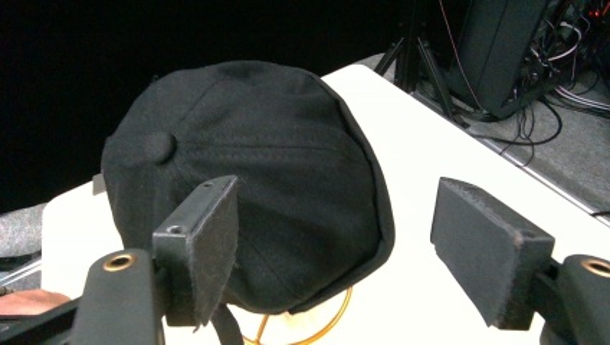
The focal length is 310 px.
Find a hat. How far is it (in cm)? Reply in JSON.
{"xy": [248, 120], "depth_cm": 15.6}
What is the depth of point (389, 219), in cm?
19.0
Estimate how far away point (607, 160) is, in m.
1.20
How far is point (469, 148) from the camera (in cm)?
44.9
